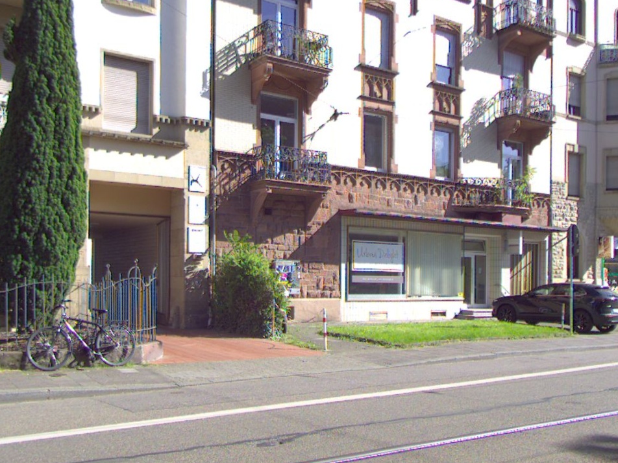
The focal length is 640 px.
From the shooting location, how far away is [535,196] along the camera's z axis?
92.2 feet

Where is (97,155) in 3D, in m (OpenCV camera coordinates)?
(-5.59, -1.91, 16.72)

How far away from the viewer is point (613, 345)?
54.2ft

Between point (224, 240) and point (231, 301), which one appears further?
point (224, 240)

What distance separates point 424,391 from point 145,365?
4.77m

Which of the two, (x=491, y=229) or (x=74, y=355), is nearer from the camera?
(x=74, y=355)

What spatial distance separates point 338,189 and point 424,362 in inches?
399

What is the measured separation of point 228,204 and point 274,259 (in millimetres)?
2144

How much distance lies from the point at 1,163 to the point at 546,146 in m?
23.9

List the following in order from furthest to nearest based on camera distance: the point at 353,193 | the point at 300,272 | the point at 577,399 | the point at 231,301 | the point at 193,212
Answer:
the point at 353,193, the point at 300,272, the point at 193,212, the point at 231,301, the point at 577,399

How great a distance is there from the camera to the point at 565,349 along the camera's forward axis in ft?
49.5

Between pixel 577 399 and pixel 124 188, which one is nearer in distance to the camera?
pixel 577 399

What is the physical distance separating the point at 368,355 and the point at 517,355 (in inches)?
129

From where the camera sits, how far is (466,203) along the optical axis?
25.0 meters

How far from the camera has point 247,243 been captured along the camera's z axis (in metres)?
18.0

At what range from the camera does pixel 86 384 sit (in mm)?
8815

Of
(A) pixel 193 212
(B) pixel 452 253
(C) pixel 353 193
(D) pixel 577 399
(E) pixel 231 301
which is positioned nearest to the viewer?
(D) pixel 577 399

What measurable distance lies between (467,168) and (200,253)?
12.2 meters

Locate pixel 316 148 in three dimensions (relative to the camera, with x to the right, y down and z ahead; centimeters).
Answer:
(21, -261, 2116)

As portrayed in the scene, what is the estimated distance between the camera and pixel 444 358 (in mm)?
13185

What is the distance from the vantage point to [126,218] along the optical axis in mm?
21630

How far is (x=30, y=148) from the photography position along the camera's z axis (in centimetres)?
1064

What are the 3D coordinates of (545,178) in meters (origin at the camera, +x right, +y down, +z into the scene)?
(10.20, -2.16, 28.63)
